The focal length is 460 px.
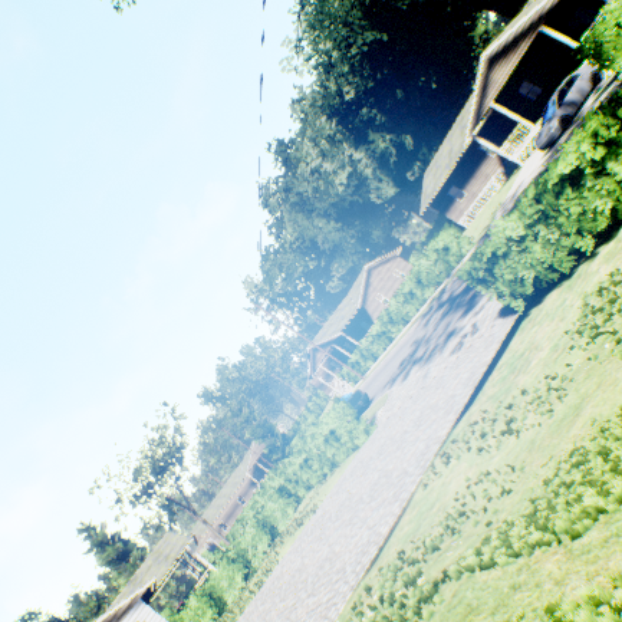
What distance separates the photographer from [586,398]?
18.7 ft

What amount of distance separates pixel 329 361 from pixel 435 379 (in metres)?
48.0

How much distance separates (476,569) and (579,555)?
80cm

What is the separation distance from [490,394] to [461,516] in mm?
4018

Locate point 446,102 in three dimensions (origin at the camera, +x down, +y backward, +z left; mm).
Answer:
(-27054, -65394, -17354)

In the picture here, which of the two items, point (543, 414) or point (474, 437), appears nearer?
point (543, 414)

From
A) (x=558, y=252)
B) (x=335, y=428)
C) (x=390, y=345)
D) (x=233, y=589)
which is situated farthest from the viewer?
(x=390, y=345)

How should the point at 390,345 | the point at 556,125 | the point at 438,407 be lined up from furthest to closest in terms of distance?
the point at 390,345, the point at 556,125, the point at 438,407

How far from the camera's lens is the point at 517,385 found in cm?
840

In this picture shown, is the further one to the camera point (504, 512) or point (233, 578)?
point (233, 578)

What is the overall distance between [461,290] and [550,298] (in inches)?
498

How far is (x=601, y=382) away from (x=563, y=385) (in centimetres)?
104

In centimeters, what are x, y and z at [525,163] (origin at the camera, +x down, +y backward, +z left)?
(-1066, -3679, -1552)

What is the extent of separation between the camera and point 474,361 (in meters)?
12.3

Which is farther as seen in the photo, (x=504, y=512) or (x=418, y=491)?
(x=418, y=491)

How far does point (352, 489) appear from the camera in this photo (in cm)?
1397

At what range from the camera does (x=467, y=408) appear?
10078 mm

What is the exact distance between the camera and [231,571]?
23.1m

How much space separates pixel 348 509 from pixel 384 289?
45.0m

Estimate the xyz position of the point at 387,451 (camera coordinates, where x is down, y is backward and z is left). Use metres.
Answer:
(4.21, -13.57, -2.19)

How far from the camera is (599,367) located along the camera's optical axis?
20.1 feet

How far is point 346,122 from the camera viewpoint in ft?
201

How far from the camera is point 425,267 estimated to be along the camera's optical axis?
111 feet
